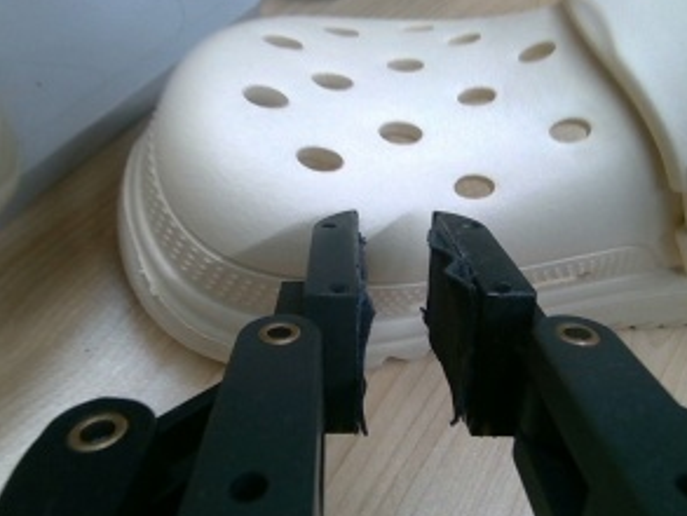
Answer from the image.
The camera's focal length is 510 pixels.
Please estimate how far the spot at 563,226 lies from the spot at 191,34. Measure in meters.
0.152 m
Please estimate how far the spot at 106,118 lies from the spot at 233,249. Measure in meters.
0.091 m
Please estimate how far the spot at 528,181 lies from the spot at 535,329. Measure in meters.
0.054 m
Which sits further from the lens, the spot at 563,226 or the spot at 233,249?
The spot at 563,226
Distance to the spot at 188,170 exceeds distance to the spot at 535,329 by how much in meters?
0.032 m
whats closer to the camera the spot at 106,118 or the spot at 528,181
The spot at 528,181
